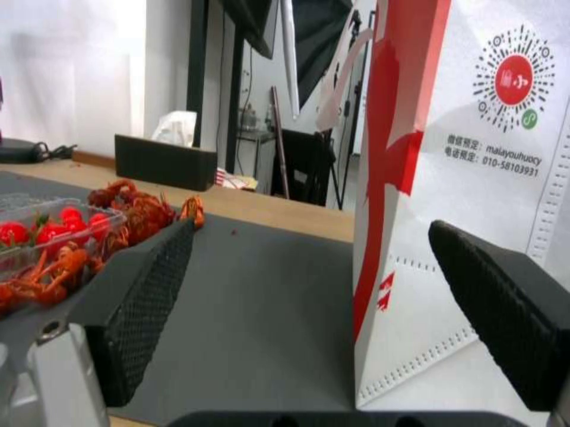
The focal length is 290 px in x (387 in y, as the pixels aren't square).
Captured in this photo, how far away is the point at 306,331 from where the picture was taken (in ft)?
0.988

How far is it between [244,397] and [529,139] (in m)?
0.231

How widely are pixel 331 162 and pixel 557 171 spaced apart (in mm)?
2131

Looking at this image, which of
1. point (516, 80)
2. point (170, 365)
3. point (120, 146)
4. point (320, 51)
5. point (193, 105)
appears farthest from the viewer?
point (320, 51)

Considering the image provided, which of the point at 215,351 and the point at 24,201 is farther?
the point at 24,201

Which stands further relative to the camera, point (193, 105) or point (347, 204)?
point (347, 204)

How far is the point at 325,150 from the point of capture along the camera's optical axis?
221.0 cm

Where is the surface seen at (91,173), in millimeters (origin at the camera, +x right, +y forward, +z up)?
(-483, 712, 82)

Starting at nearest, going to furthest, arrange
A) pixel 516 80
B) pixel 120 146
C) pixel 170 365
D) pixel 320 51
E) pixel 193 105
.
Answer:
pixel 516 80 → pixel 170 365 → pixel 120 146 → pixel 193 105 → pixel 320 51

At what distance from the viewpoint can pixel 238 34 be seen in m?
1.260

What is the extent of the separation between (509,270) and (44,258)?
0.359 metres

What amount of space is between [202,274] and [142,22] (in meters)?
0.649

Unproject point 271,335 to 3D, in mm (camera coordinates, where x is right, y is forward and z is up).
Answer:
(-14, 287, -89)

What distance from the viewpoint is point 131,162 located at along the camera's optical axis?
71.7 cm

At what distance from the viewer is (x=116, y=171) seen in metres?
0.728

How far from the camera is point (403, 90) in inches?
8.07

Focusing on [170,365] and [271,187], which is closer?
[170,365]

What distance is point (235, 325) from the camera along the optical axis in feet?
0.954

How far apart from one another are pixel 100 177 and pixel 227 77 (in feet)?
2.301

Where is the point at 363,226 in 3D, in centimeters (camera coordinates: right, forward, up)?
(7.8, 28.6, -0.7)

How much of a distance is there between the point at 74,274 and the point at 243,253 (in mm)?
221

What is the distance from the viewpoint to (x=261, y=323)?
11.88 inches

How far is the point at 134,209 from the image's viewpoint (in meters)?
0.431
